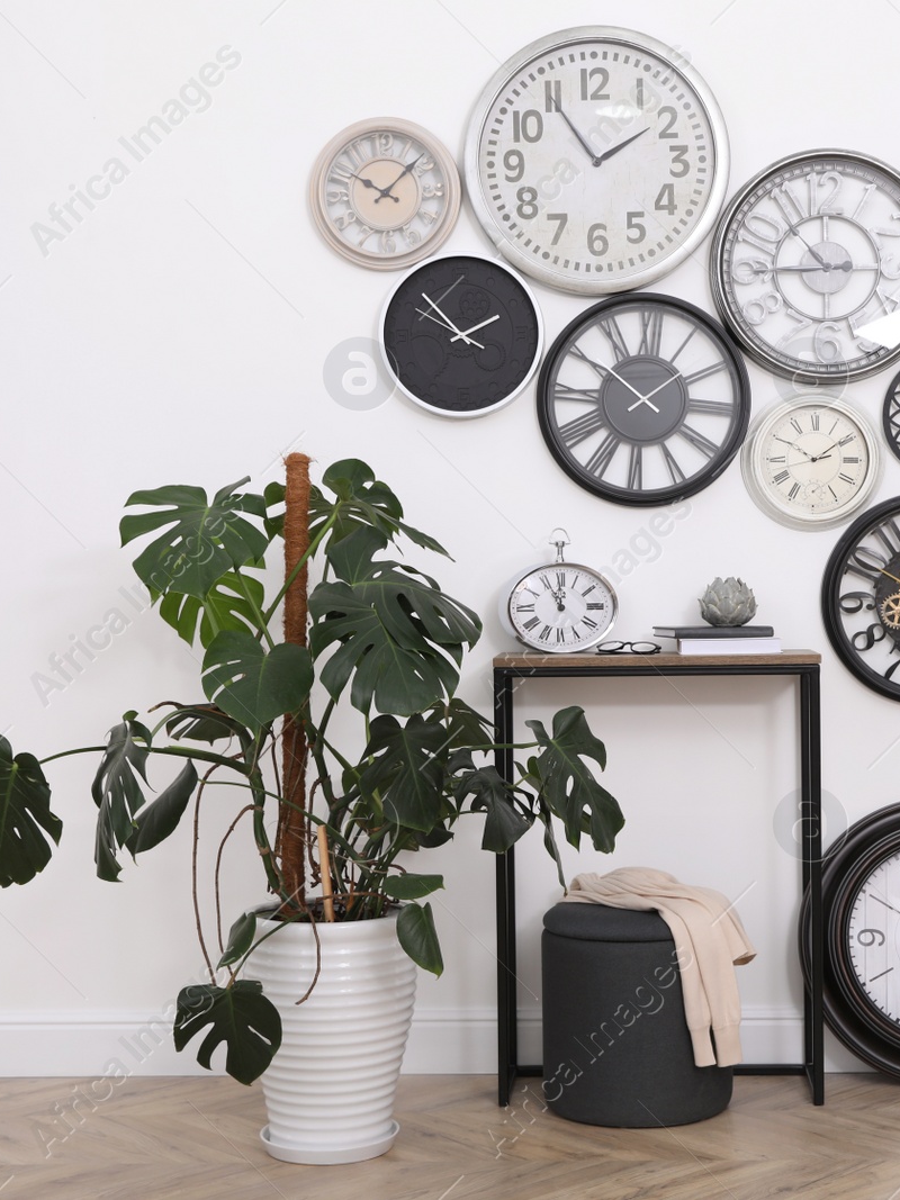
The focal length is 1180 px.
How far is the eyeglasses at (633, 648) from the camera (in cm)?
273.4
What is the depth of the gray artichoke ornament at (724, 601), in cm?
267.4
